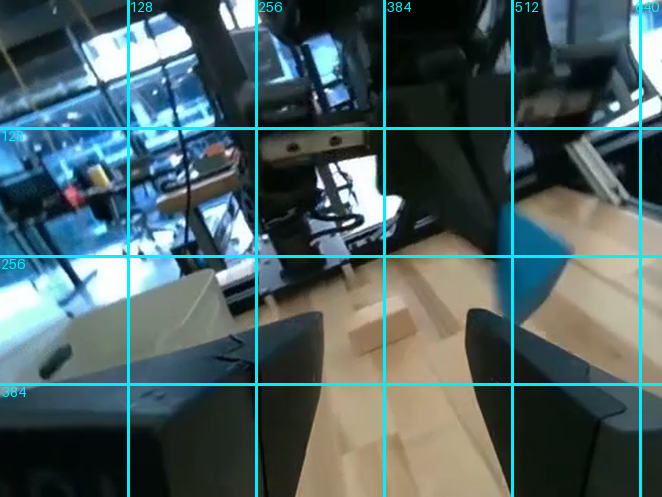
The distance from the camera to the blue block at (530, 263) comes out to 15 centimetres.
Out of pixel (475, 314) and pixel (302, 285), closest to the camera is pixel (475, 314).
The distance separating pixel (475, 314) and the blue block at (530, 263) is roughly 7 centimetres.
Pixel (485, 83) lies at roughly 19 centimetres from the camera.
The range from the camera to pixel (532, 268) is 15 centimetres.
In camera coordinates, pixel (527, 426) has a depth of 7 centimetres.
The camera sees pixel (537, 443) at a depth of 7 centimetres.
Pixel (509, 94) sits 20 centimetres from the camera.
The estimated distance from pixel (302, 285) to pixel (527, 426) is 51 centimetres.
